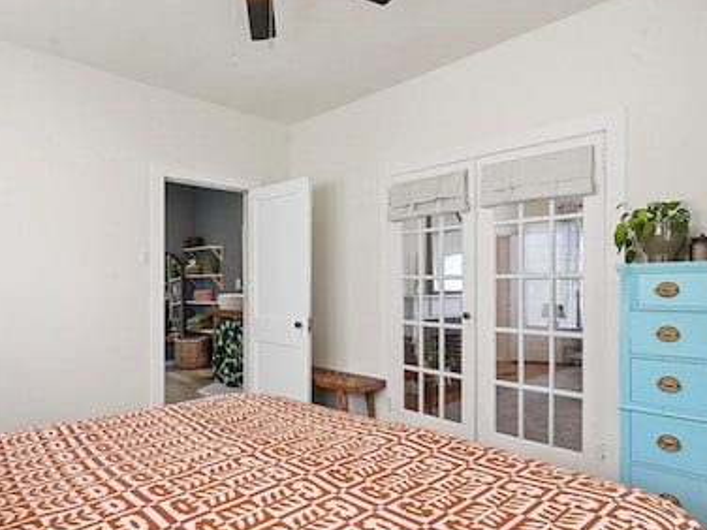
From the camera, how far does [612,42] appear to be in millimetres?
2672

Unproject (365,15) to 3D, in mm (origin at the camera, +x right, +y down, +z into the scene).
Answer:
(62, -1329, 2762)

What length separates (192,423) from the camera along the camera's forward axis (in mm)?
1832

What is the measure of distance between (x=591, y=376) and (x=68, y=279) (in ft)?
10.4

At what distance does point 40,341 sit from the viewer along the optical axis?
118 inches

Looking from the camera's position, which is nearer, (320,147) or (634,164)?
(634,164)

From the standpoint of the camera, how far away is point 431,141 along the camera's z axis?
348 cm

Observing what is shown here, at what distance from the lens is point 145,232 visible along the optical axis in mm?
3538

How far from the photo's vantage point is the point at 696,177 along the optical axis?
2.37 metres

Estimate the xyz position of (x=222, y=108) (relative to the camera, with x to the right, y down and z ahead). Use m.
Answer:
(-1.05, -1.24, 4.04)

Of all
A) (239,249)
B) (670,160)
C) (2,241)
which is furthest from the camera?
(239,249)

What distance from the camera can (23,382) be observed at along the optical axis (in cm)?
291

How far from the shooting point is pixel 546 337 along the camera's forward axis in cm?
286

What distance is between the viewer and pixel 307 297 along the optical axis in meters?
3.75

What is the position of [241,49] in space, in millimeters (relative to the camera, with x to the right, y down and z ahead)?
(-690, -1309, 3128)

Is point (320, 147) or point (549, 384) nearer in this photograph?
point (549, 384)

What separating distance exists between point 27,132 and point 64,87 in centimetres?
39

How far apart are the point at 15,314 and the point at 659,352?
3.38 metres

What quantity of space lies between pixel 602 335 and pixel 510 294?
0.58m

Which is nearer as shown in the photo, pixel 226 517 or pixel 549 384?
pixel 226 517

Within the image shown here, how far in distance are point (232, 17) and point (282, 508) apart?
2565 mm

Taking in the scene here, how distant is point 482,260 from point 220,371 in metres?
4.01

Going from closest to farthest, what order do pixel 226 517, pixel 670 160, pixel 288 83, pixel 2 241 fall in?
pixel 226 517
pixel 670 160
pixel 2 241
pixel 288 83
